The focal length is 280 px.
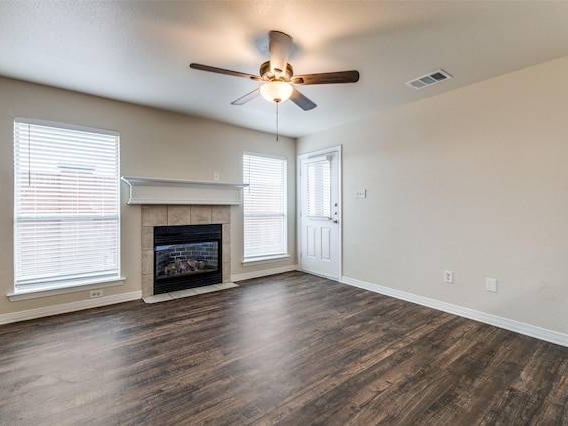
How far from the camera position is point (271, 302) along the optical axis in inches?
139

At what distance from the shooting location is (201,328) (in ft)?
9.28

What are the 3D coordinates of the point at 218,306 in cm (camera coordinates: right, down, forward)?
(-78, 112, 344)

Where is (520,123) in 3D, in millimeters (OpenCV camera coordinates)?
(2264, -857, 2623)

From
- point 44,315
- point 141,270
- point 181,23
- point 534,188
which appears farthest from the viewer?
point 141,270

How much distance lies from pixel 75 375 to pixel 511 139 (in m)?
4.19

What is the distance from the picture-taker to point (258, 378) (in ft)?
6.54

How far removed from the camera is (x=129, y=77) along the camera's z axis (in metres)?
2.95

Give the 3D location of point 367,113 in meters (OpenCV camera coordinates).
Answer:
(1.17, -1.38, 3.90)

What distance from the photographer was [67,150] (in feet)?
11.0

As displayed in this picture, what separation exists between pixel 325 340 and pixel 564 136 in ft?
9.04

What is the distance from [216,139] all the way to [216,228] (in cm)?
137

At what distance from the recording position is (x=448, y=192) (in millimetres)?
3173

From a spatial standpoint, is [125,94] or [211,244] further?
[211,244]

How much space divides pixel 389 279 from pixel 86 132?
165 inches

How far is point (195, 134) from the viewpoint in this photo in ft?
13.8

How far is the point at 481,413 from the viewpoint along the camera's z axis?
1.61 meters

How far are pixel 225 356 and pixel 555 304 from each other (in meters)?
2.91

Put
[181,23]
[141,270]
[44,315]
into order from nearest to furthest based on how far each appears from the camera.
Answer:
[181,23], [44,315], [141,270]

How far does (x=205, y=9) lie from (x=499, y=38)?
2205mm

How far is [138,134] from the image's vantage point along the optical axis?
376 centimetres

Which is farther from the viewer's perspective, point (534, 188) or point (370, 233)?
point (370, 233)
